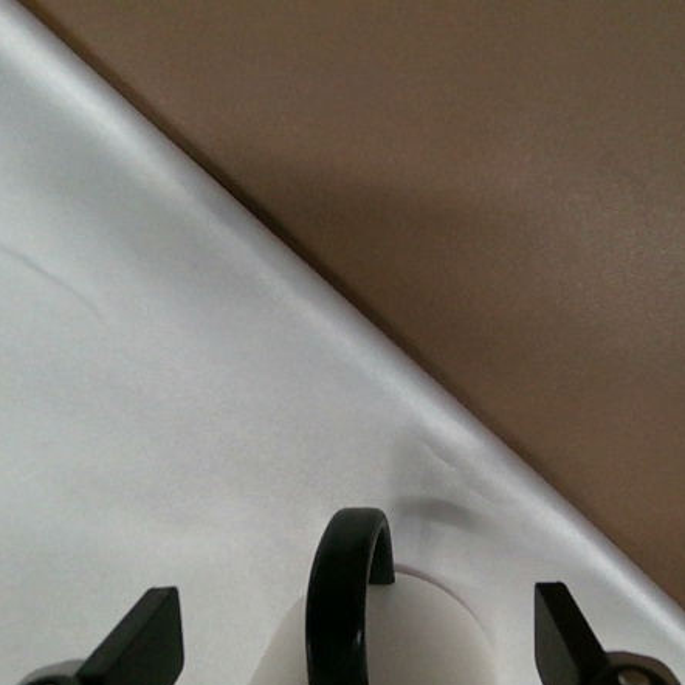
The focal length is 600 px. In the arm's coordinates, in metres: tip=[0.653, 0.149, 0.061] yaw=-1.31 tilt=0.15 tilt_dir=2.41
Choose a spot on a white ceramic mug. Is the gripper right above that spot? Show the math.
White ceramic mug: at (386, 665)
Spot straight below the gripper: (359, 592)
Gap right in the image ≈ 0.007 m
Gap up in the image ≈ -0.025 m
Image right, in the arm's axes = (cos(yaw), sin(yaw)) = (cos(-1.31), sin(-1.31)) = (0.258, -0.966)
Image up, in the arm's axes = (-sin(yaw), cos(yaw)) = (0.966, 0.258)
Move = gap right × image right + gap up × image up = 0.007 × (0.258, -0.966) + (-0.025) × (0.966, 0.258) = (-0.022, -0.013) m
Goal = tip + move = (0.653, 0.149) + (-0.022, -0.013) = (0.631, 0.136) m
Distance to move = √((-0.022)² + (-0.013)²) = 0.026 m
Lined up (within 0.02 m)? 0.026 ≥ 0.02, so no
